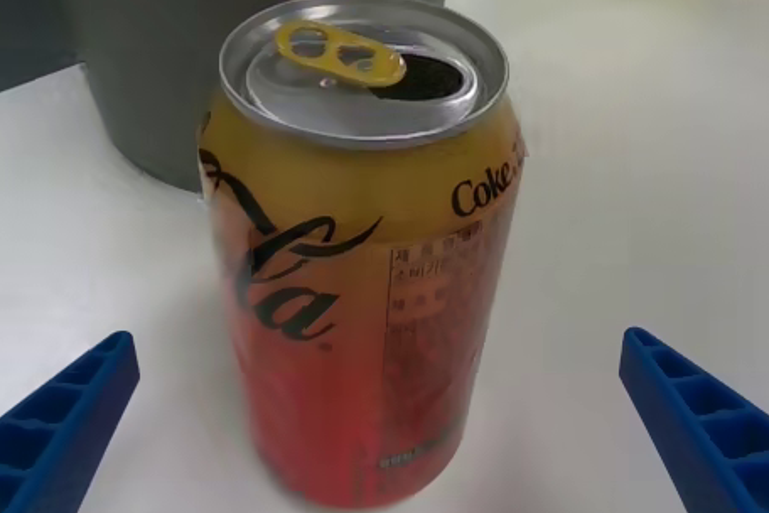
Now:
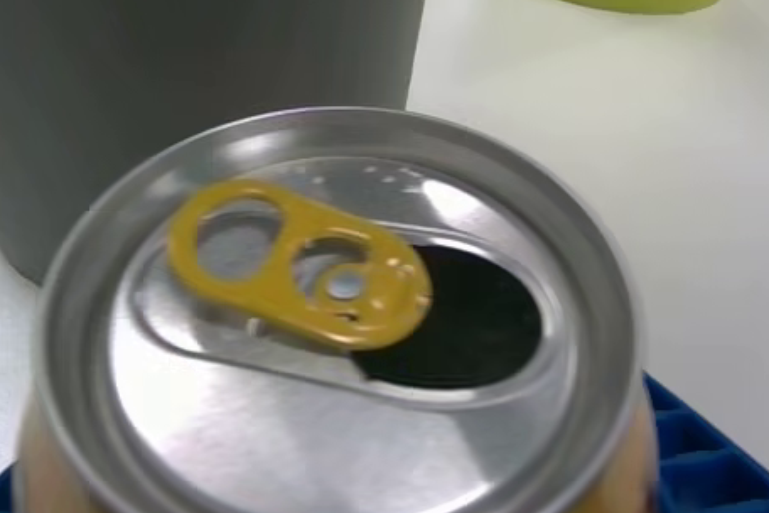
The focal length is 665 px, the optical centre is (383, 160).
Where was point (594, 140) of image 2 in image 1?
[587, 81]
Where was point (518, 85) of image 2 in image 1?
[525, 39]
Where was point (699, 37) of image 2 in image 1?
[680, 3]
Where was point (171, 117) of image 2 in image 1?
hidden
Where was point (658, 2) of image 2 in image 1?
out of view
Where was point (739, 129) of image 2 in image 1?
[707, 74]
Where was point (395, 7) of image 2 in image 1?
out of view
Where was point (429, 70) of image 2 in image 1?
hidden
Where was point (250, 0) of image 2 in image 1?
out of view
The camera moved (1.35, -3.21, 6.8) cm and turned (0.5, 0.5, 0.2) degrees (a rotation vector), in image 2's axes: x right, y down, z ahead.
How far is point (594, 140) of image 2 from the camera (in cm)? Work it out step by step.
In image 1: (587, 81)
Lens distortion: small
With the camera's turn undone = (587, 81) rotated by (-0.5, -0.5, -0.2) degrees = (580, 86)
Disparity in y = 86 − 140 = -54 px
Pixels from centre = 86 − 160 = -74 px
Depth = (focal length × move down − pixels from centre × move ahead) ÷ disparity = (665 × (-3.21) − (-74) × 6.8) ÷ (-54) = (-2134.65 − (-503.2)) ÷ (-54) = -1631.45 ÷ (-54) = 30.2 cm
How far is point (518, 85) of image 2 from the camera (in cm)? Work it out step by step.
In image 1: (525, 39)
Lens distortion: small
With the camera's turn undone = (525, 39) rotated by (-0.5, -0.5, -0.2) degrees = (518, 45)
Disparity in y = 45 − 85 = -40 px
Pixels from centre = 45 − 160 = -115 px
Depth = (focal length × move down − pixels from centre × move ahead) ÷ disparity = (665 × (-3.21) − (-115) × 6.8) ÷ (-40) = (-2134.65 − (-782)) ÷ (-40) = -1352.65 ÷ (-40) = 33.8 cm
